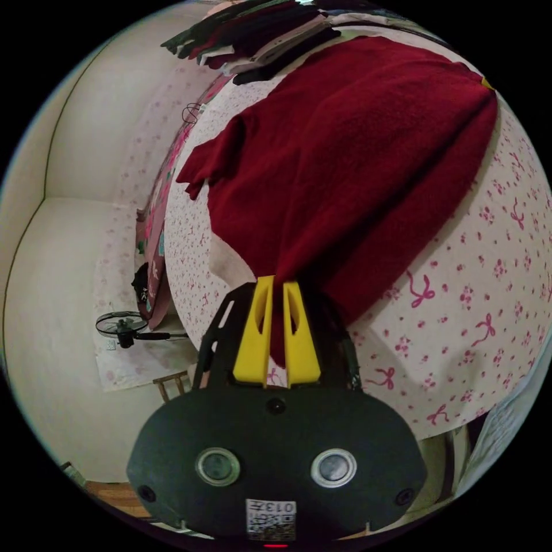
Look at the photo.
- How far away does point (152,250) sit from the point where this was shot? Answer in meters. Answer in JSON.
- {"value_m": 1.234}
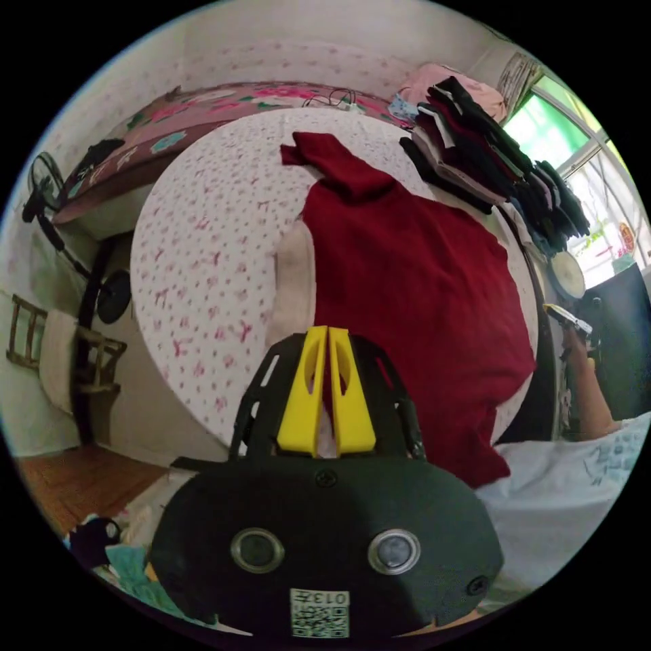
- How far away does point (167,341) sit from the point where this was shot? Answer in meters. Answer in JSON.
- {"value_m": 0.226}
